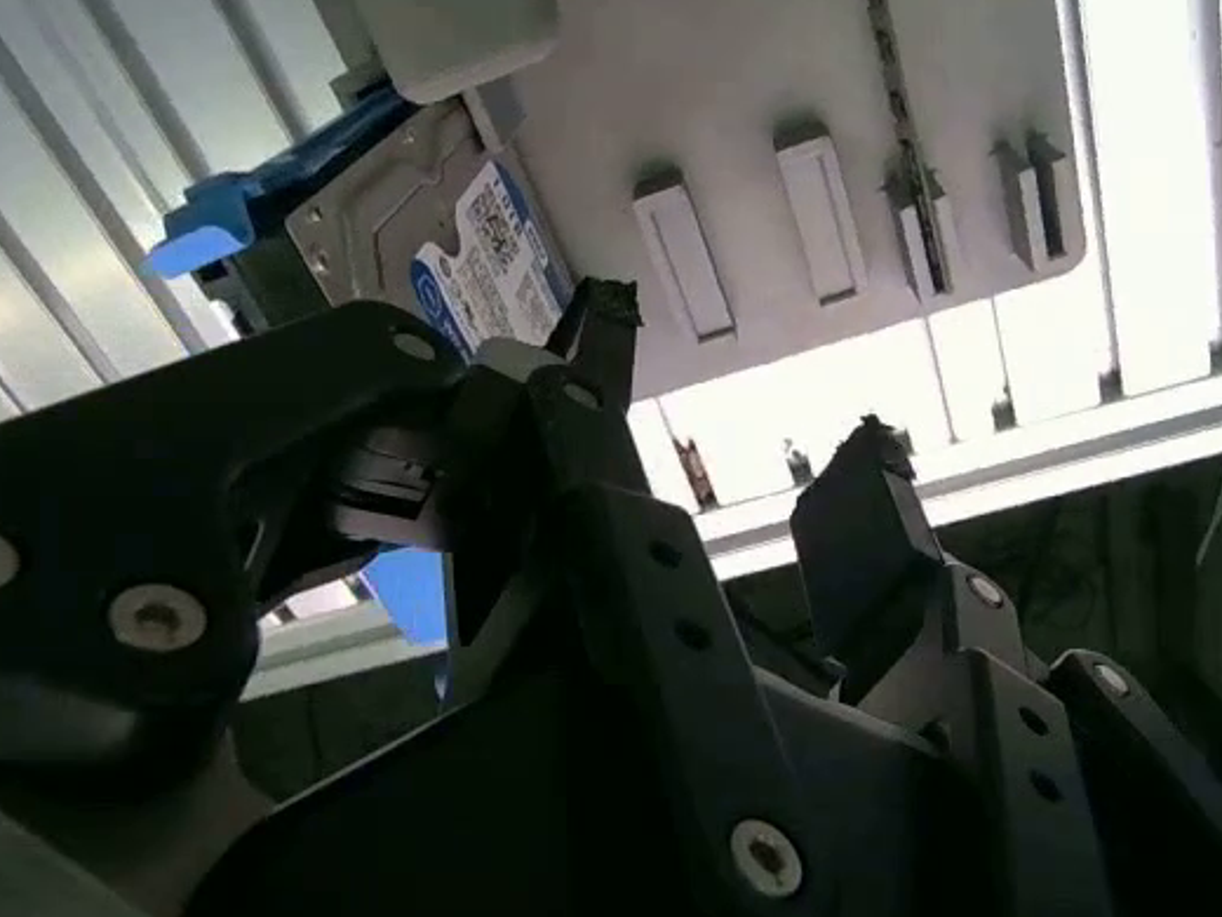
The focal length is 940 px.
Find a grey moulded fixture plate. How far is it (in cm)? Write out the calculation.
Location: (729, 34)
Edge pixels: (526, 158), (1064, 89)
Apparent size = √((1064 − 526)² + (158 − 89)²) = 542 px
Real size ≈ 16.9 cm
Depth = focal length × real size ÷ apparent size = 940 × 16.9 ÷ 542 = 29.3 cm
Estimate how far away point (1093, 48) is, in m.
0.284
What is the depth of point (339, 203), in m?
0.178
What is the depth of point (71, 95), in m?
0.298
